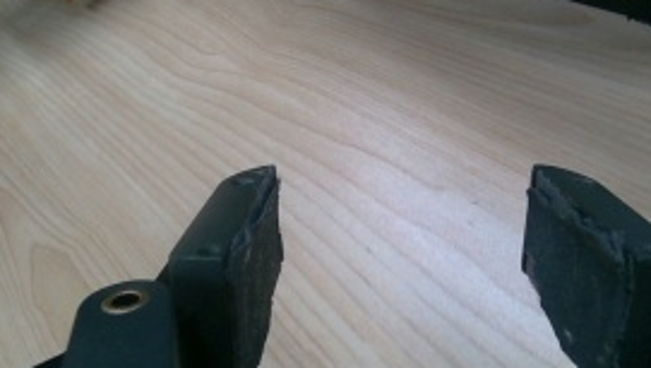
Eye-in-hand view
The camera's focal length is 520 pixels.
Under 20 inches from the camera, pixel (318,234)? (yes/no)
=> Yes
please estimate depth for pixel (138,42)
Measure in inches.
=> Estimated at 12.7 inches.
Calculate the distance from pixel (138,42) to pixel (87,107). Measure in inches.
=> 2.0 inches or so.
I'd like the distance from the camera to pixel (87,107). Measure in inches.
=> Somewhere near 12.0 inches.
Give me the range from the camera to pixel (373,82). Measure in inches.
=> It's 9.0 inches away.
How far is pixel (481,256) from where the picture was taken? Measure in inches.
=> Roughly 6.6 inches from the viewpoint.
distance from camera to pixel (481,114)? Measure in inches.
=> It's 7.8 inches away.
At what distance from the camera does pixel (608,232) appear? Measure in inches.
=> 2.8 inches from the camera.
